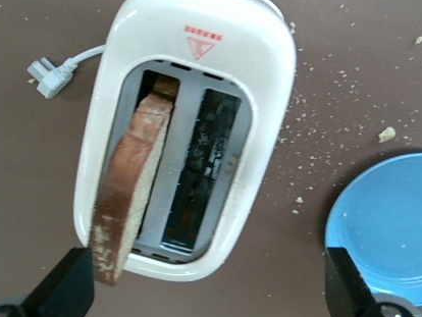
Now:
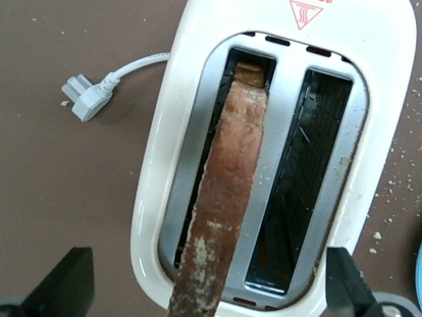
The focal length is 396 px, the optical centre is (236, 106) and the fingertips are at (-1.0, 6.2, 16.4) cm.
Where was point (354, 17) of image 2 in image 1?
[239, 52]
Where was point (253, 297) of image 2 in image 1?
[166, 253]
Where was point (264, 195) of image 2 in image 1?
[174, 181]
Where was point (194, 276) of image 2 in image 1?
[95, 249]
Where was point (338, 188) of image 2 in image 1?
[229, 179]
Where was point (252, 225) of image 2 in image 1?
[164, 202]
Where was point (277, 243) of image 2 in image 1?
[188, 213]
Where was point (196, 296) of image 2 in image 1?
[98, 261]
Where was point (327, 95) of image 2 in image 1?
[224, 106]
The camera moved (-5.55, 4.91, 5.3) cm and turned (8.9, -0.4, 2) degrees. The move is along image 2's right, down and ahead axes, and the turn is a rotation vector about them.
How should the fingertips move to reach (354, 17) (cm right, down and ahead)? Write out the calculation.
Match in image 1: (239, 52)
Lens distortion: small
Corrected for the turn = (239, 52) rotated by (-8.9, 0.4, -2) degrees = (241, 114)
Disparity in x = 241 - 354 = -113 px
Pixels from centre = 241 - 236 = 5 px
Depth = (focal length × move right - pixels from centre × move ahead) / disparity = (396 × (-5.55) - 5 × 5.3) / (-113) = (-2197.8 - 26.5) / (-113) = -2224.3 / (-113) = 19.7 cm
Right of the camera = (x - centre x) × depth / focal length = (354 - 236) × 19.7 / 396 = 5.9 cm
Down from the camera = (y - centre y) × depth / focal length = (17 - 106) × 19.7 / 396 = -4.4 cm
Offset = (right, down, depth) - fingertips = (5.9, -4.4, 19.7) - (-1.0, 6.2, 16.4) = (6.9, -10.6, 3.3) cm
Between the fingers? no
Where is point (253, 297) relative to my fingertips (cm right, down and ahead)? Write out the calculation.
Match in image 1: (166, 253)
Lens distortion: small
Corrected for the turn = (166, 253) rotated by (-8.9, 0.4, -2) degrees = (170, 330)
Disparity in x = 170 - 253 = -83 px
Pixels from centre = 170 - 236 = -66 px
Depth = (focal length × move right - pixels from centre × move ahead) / disparity = (396 × (-5.55) - (-66) × 5.3) / (-83) = (-2197.8 - (-349.8)) / (-83) = -1848 / (-83) = 22.3 cm
Right of the camera = (x - centre x) × depth / focal length = (253 - 236) × 22.3 / 396 = 1.0 cm
Down from the camera = (y - centre y) × depth / focal length = (297 - 106) × 22.3 / 396 = 10.8 cm
Offset = (right, down, depth) - fingertips = (1.0, 10.8, 22.3) - (-1.0, 6.2, 16.4) = (2.0, 4.6, 5.9) cm
Between the fingers? no
